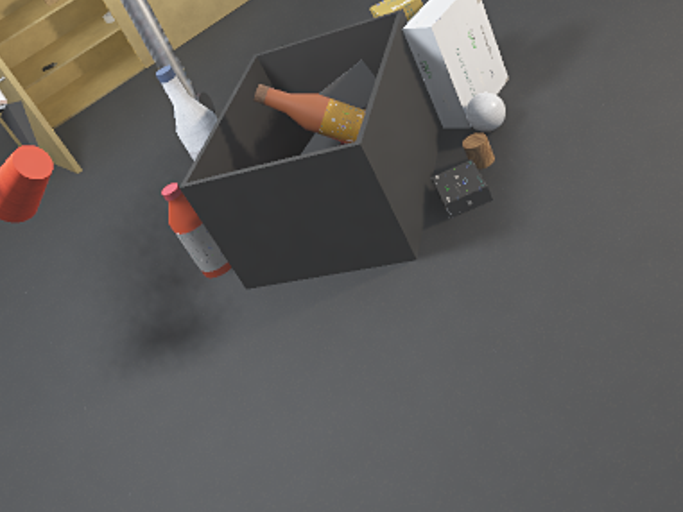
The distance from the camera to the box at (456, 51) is 1.36 meters.
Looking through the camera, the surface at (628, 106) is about 1.29 meters away.
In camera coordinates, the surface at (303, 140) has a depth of 1.60 meters.
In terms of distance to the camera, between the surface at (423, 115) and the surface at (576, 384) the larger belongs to the surface at (423, 115).
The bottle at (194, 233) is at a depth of 1.35 meters.
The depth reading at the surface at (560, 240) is 1.12 meters.
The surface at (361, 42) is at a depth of 1.42 meters.
